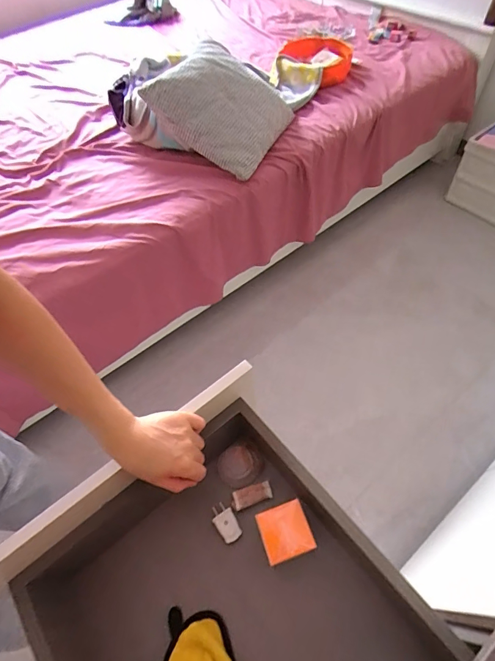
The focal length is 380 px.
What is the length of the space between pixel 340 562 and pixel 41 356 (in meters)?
0.476

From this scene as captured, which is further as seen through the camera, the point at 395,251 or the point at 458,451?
the point at 395,251

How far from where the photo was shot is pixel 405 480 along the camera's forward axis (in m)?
1.127

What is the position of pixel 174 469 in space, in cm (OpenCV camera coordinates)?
(-8.7, 16.4, 45.1)

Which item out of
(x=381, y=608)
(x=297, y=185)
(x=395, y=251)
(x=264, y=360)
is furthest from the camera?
(x=395, y=251)

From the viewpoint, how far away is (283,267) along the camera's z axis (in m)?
1.464

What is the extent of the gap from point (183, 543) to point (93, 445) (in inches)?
31.50

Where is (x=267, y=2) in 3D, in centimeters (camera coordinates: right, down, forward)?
(10.8, -178.6, 207.6)

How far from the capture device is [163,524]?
581mm

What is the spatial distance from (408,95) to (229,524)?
134.9 centimetres

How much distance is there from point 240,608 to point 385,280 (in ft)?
4.333

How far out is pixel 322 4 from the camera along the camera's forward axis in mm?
1923

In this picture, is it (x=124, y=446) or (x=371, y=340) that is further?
(x=371, y=340)

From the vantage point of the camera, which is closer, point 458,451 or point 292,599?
point 292,599

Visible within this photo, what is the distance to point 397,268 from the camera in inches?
62.41

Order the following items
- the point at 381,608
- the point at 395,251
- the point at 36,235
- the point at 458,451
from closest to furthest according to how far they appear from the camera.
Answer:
the point at 381,608 → the point at 36,235 → the point at 458,451 → the point at 395,251

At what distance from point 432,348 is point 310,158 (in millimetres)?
744

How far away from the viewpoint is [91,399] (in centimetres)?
43.5

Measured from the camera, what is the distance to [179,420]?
0.488m

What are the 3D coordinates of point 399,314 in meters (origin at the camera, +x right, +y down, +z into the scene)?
(0.560, -0.057, 1.402)

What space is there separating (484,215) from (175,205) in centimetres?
123.3

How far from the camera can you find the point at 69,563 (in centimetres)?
55.8

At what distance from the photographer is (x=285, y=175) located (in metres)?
1.174
